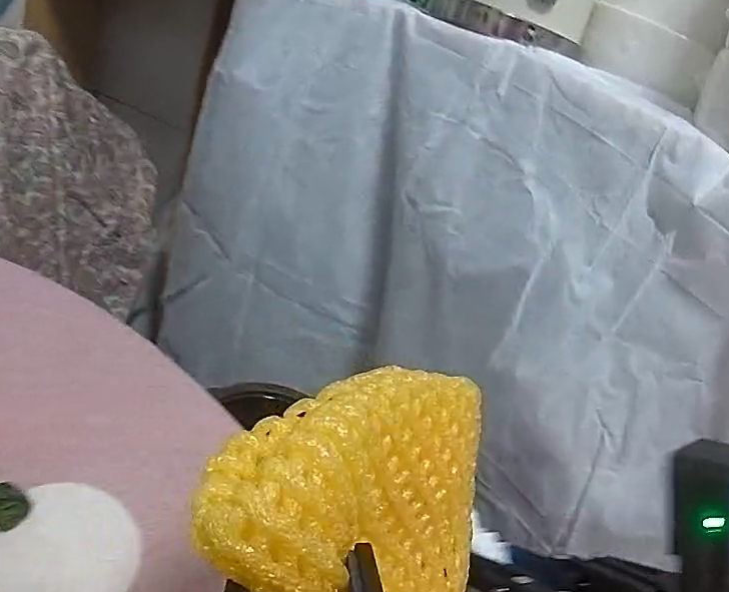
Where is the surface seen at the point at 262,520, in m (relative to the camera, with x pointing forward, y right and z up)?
(0.107, -0.019, -0.041)

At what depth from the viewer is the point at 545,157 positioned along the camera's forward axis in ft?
1.649

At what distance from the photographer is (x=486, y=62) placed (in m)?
0.526

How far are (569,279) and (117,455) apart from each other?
14.70 inches

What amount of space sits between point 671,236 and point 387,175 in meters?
0.279

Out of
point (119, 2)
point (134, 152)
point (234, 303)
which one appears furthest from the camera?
point (119, 2)

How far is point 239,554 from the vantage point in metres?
0.103

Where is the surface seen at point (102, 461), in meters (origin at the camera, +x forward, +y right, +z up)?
(0.255, -0.120, -0.073)

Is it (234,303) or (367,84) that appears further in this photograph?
(234,303)

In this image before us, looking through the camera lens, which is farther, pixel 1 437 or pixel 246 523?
pixel 1 437

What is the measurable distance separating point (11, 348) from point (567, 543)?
0.456 meters

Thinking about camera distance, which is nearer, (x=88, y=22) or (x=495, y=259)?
(x=495, y=259)

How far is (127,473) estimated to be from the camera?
0.255m

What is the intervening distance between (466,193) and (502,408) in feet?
0.622

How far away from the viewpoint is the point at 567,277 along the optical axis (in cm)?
49.0

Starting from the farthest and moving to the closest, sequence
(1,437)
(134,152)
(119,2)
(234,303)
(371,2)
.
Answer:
(119,2) → (134,152) → (234,303) → (371,2) → (1,437)

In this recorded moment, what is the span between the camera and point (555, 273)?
495mm

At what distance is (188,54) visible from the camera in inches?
40.08

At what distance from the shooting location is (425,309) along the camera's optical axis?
56.9cm

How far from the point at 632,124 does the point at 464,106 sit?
15.2 cm

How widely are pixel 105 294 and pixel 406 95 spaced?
614 mm

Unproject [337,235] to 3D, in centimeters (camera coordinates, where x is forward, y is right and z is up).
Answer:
(63.5, -2.7, 6.2)

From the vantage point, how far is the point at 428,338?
1.872 ft
